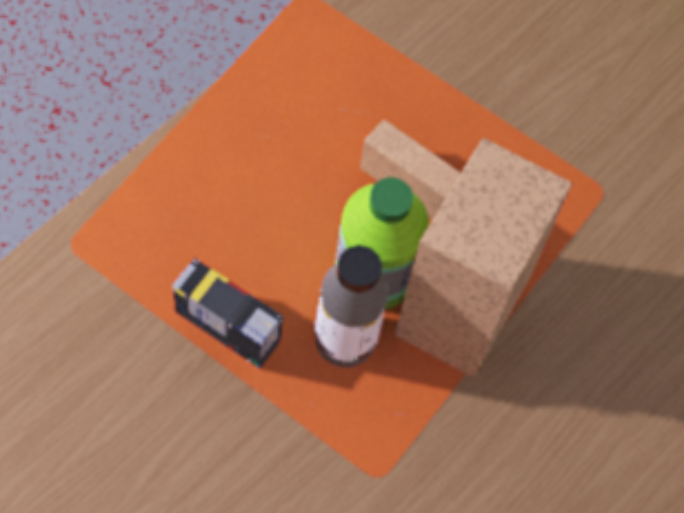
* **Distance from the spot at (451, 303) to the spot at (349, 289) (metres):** 0.075 meters
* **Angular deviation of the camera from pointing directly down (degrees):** 25°
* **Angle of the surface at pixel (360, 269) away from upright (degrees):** 89°
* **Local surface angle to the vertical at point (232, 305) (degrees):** 89°
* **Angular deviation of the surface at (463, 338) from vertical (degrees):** 0°
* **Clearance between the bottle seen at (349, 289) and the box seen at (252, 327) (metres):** 0.026 meters
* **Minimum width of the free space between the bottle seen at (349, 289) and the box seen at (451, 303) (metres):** 0.014 meters
